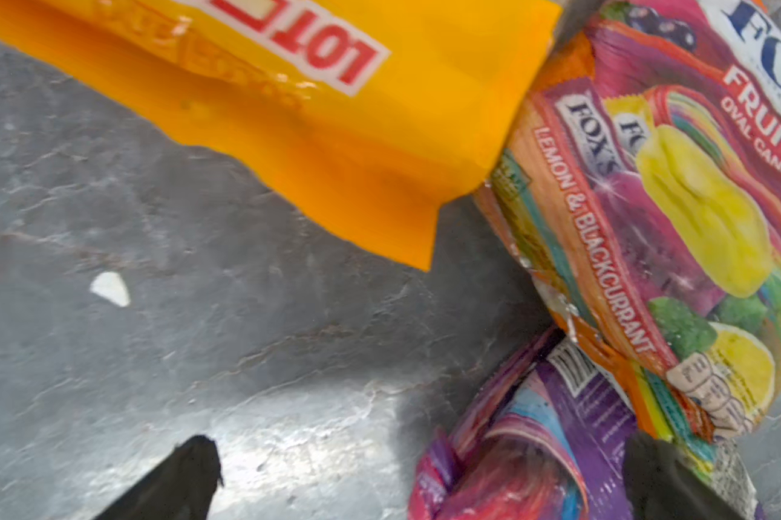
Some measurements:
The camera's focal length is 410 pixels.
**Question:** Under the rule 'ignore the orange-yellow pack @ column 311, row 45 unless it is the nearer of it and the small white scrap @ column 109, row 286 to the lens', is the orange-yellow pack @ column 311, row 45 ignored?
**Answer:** No

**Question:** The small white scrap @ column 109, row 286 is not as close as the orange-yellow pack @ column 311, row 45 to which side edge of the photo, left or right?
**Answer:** Right

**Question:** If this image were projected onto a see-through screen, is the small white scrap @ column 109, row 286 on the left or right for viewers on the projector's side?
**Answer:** Left

